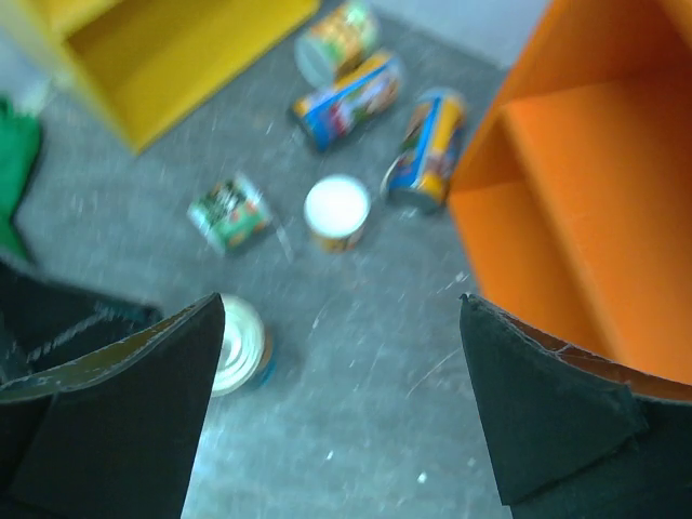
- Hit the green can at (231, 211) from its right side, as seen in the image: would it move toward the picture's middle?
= no
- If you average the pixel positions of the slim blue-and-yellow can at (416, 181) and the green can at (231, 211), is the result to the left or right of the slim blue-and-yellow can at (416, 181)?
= left
